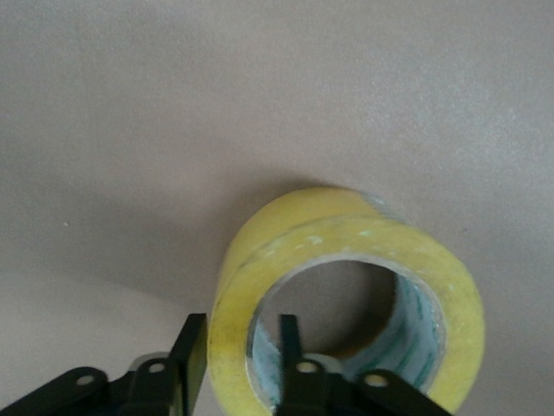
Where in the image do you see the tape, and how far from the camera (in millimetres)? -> [345, 301], 199 millimetres
